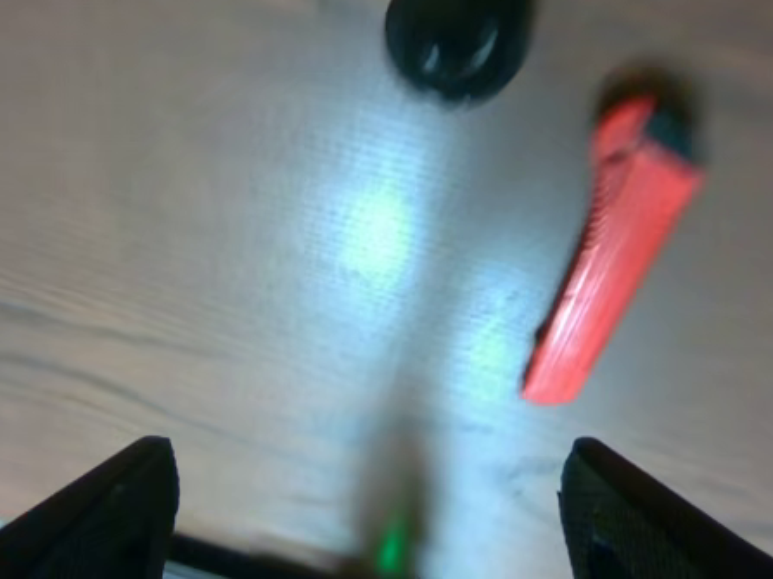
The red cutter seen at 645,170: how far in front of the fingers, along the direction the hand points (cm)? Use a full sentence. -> The forward offset of the red cutter seen at 645,170 from the gripper's fingertips along the tool axis is 11.7 cm.
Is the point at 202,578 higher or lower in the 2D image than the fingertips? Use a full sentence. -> The point at 202,578 is lower in the 2D image.
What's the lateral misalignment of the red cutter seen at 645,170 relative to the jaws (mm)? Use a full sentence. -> The left/right gap between the gripper fingers and the red cutter seen at 645,170 measures 97 mm right.
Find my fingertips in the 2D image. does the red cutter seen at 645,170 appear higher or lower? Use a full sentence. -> The red cutter seen at 645,170 is higher in the 2D image.
